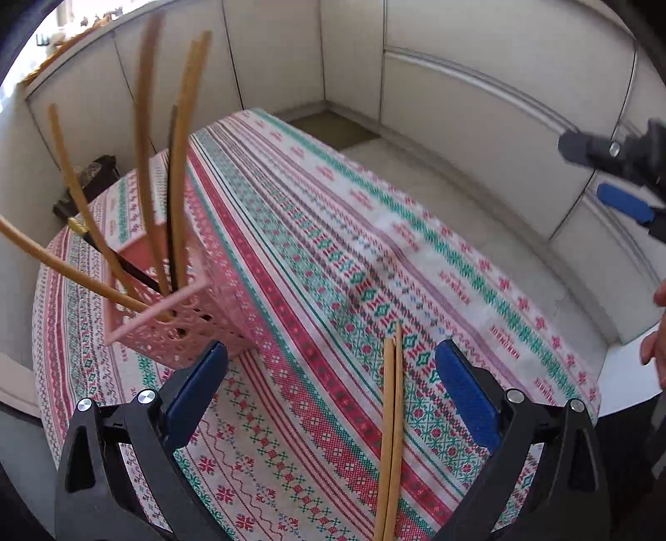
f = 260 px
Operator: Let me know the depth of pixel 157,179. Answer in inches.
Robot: 12.7
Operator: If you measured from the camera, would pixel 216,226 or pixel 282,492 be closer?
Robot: pixel 282,492
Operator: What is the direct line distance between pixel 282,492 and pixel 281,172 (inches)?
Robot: 13.1
